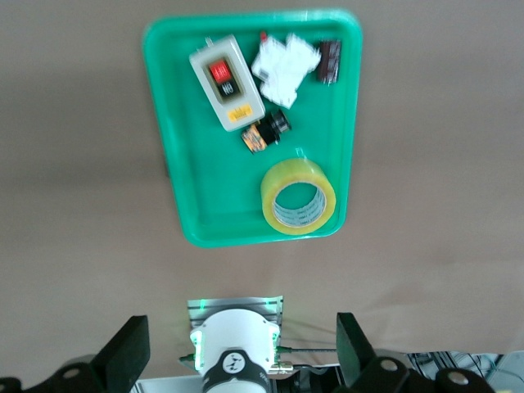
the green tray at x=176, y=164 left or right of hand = Left
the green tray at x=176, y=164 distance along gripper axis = 30 centimeters
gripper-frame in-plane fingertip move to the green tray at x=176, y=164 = Left: 12 centimeters, then up: 9 centimeters
